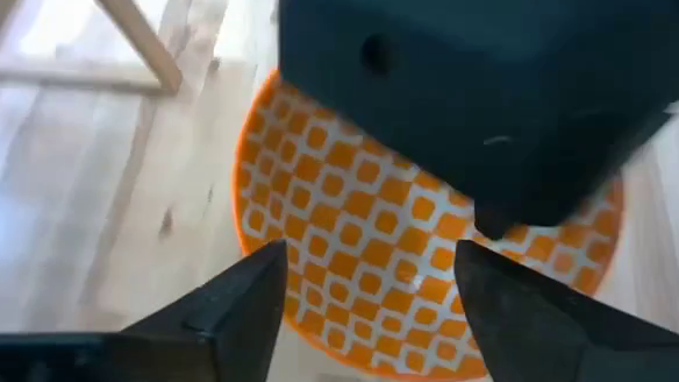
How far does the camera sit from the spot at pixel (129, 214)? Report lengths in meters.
0.290

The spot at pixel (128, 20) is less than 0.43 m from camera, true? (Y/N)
Y

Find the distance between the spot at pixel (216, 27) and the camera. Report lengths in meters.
0.347

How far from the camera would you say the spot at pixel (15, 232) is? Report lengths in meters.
0.286

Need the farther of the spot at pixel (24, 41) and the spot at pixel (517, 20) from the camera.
spot at pixel (24, 41)

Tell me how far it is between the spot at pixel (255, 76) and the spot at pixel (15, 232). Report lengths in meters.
0.224

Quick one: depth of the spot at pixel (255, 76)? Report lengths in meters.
0.330

